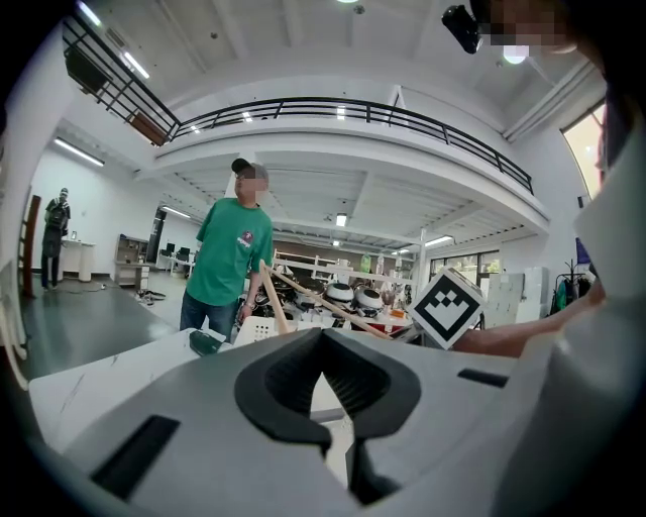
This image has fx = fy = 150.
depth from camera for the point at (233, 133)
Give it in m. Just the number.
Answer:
1.45
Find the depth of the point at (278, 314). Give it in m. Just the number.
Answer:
0.33
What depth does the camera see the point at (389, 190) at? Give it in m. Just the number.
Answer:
2.31
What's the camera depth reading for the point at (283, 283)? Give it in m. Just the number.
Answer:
1.51
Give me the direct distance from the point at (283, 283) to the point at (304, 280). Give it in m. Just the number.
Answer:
0.22
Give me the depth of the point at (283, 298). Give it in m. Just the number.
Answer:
1.44
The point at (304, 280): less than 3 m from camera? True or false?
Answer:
true
